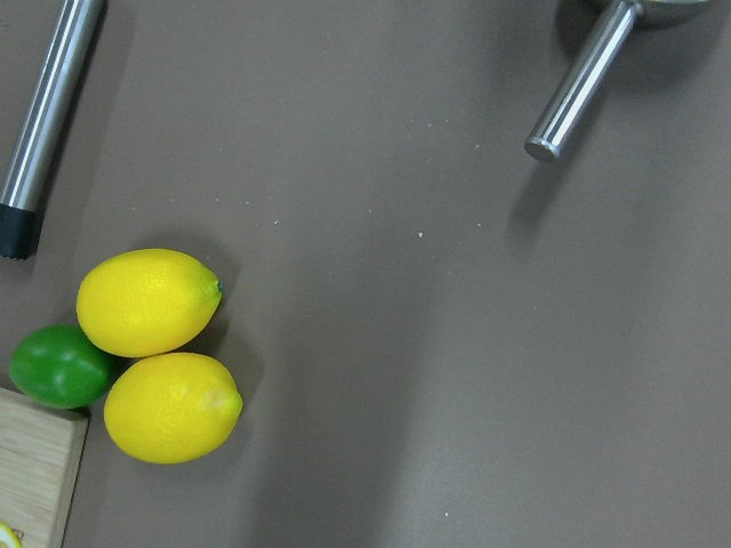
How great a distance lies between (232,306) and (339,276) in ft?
0.25

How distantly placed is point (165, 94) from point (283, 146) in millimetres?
98

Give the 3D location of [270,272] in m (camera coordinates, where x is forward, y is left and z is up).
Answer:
(0.356, 0.065, 0.000)

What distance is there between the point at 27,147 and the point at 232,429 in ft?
0.80

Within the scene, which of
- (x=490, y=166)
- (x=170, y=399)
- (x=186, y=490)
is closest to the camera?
(x=170, y=399)

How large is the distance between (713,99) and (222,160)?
311mm

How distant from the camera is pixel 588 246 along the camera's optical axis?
32.1cm

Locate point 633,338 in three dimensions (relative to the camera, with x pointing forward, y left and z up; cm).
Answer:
(31.4, -15.9, -3.9)

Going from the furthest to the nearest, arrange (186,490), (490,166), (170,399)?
(186,490), (490,166), (170,399)

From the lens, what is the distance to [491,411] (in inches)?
12.88

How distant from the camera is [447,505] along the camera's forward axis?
330mm

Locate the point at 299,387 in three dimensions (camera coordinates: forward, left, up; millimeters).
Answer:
(349, 44, -76)

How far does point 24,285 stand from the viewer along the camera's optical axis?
0.39 metres

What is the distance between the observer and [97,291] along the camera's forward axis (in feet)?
1.02

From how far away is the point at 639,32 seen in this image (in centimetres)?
32.0

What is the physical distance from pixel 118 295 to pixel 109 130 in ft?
0.47

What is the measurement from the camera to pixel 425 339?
0.34m

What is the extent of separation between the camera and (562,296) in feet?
1.06

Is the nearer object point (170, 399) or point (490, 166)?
point (170, 399)

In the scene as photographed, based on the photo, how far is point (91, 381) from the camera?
0.34m

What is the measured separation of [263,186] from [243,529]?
230 millimetres

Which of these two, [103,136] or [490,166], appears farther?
[103,136]

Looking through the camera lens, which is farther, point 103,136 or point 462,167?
point 103,136
